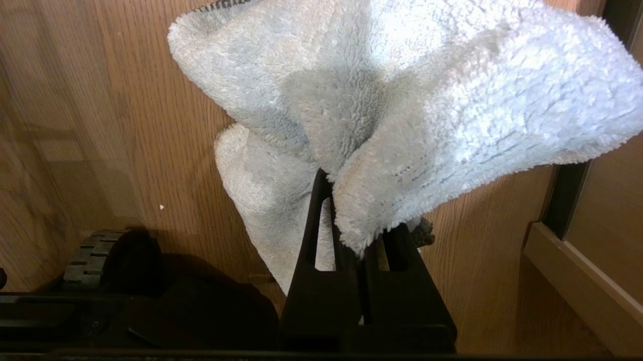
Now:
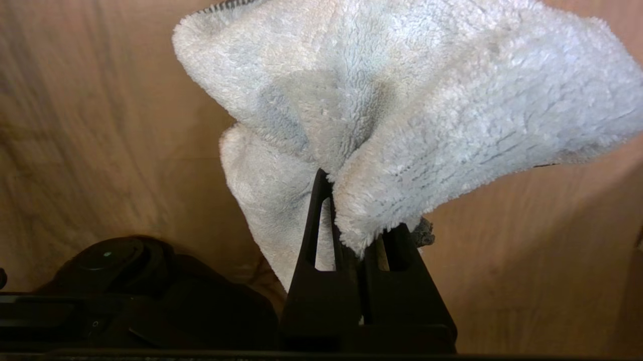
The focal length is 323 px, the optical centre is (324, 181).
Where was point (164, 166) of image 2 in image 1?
[53, 168]
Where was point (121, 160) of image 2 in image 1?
[10, 161]
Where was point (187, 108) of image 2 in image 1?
[67, 110]
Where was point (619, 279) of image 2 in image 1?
[510, 297]
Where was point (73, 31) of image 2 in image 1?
out of view
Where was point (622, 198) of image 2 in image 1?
[501, 212]
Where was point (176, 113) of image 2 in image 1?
[57, 115]
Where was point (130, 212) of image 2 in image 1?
[27, 213]
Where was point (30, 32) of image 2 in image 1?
out of view
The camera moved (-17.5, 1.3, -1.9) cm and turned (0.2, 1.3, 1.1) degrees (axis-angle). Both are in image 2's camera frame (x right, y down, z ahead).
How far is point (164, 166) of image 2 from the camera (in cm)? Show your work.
Same point in image 1: (53, 168)
Lens distortion: small
Corrected for the turn = (53, 168) rotated by (-0.2, -1.3, -1.1) degrees = (40, 174)
Disparity in x = 40 - 164 = -124 px
Pixels from centre = 40 - 324 = -284 px
Depth = (focal length × move right - pixels from centre × move ahead) / disparity = (323 × (-17.5) - (-284) × (-1.9)) / (-124) = (-5652.5 - 539.6) / (-124) = -6192.1 / (-124) = 49.9 cm
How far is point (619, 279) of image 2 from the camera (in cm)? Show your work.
Same point in image 1: (510, 297)
Lens distortion: small
Corrected for the turn = (510, 297) rotated by (-0.2, -1.3, -1.1) degrees = (503, 293)
Disparity in x = 503 - 619 = -116 px
Pixels from centre = 503 - 324 = 179 px
Depth = (focal length × move right - pixels from centre × move ahead) / disparity = (323 × (-17.5) - 179 × (-1.9)) / (-116) = (-5652.5 - (-340.1)) / (-116) = -5312.4 / (-116) = 45.8 cm
